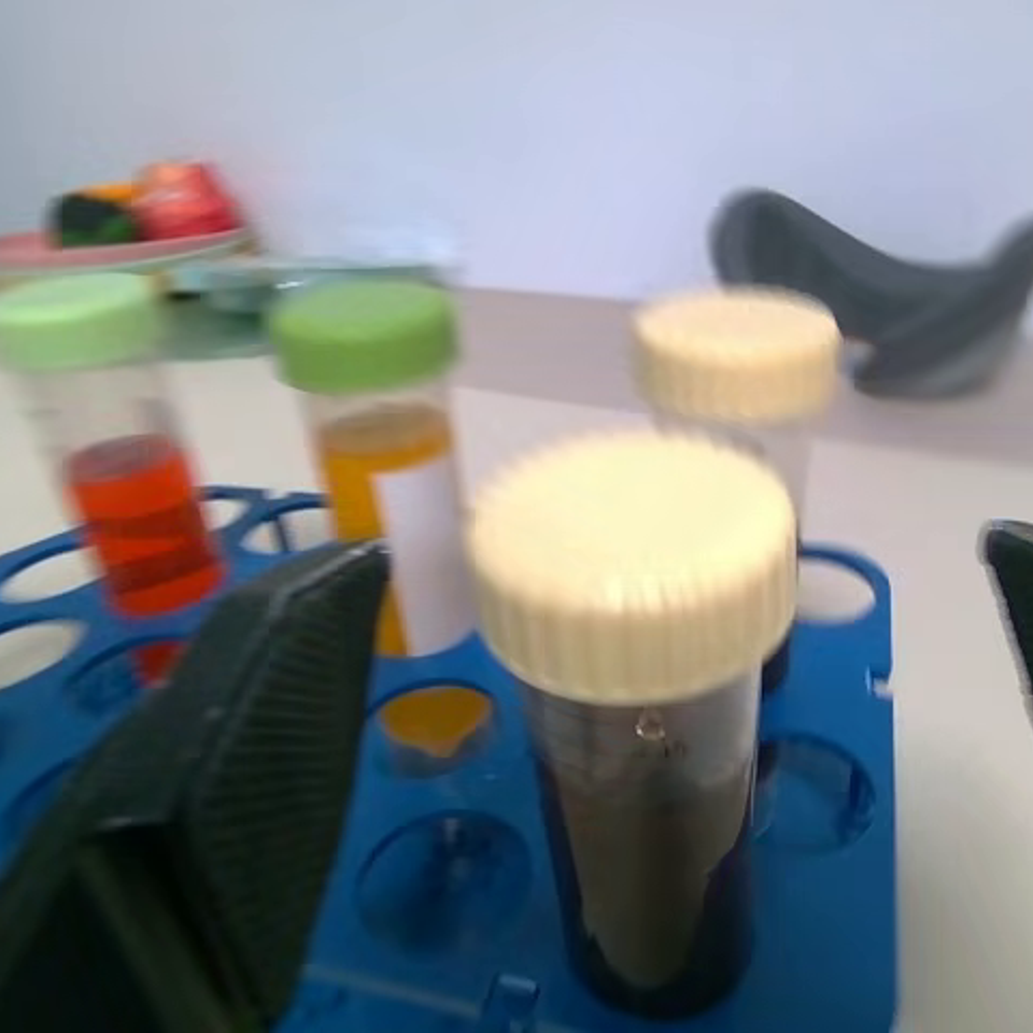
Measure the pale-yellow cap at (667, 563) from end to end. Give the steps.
Physical size ~ 3.4 cm
Endpoints: (478, 584), (795, 550)
Size in pixels = sqrt((795 - 478)**2 + (584 - 550)**2) = 319 px
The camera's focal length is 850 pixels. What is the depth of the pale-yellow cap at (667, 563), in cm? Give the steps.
Distance from the camera = focal length * physical size / size in pixels = 850 * 3.4 / 319 = 9.1 cm
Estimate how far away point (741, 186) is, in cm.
51.3
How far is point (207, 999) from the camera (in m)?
0.06
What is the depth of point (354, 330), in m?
0.16
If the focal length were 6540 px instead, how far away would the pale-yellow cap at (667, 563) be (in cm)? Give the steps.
Distance from the camera = focal length * physical size / size in pixels = 6540 * 3.4 / 319 = 69.7 cm
